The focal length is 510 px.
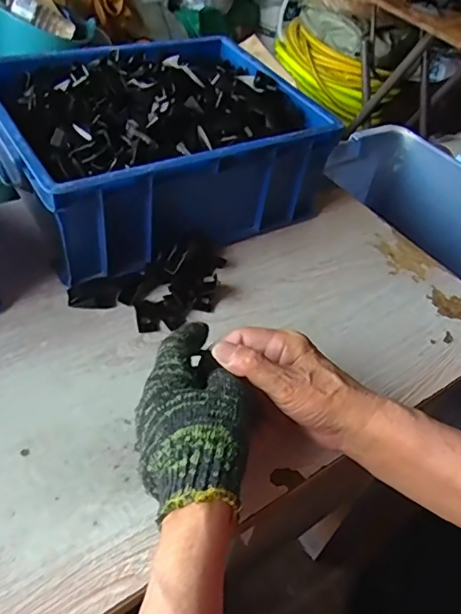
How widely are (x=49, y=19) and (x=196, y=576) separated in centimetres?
146.6

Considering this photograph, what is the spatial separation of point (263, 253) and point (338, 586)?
2.662 ft

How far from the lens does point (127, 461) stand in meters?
0.409

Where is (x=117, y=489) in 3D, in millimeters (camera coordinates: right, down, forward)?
(-88, 142, 393)

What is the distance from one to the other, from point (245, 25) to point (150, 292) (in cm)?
249.7

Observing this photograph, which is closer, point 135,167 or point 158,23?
point 135,167

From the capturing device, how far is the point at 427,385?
495 millimetres

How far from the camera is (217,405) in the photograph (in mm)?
350

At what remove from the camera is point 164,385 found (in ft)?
1.195

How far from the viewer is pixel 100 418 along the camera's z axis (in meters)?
0.434

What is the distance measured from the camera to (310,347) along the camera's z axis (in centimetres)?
40.6

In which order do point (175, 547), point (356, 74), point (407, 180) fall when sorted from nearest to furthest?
point (175, 547)
point (407, 180)
point (356, 74)

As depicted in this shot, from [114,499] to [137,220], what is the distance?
0.264 m

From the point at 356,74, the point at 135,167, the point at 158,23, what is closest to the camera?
the point at 135,167

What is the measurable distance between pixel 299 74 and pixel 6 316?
173.7cm

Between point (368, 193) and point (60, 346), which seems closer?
point (60, 346)

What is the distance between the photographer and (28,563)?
34.9cm

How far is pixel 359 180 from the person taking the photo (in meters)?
0.991

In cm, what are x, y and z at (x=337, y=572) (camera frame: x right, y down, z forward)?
(22.9, 56.7, 106.6)

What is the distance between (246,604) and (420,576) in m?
0.375

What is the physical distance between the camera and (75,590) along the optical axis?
34.0 centimetres

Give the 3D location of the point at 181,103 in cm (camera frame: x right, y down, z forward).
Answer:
(-5.0, -20.6, 53.1)

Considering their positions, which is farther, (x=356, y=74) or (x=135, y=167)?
(x=356, y=74)
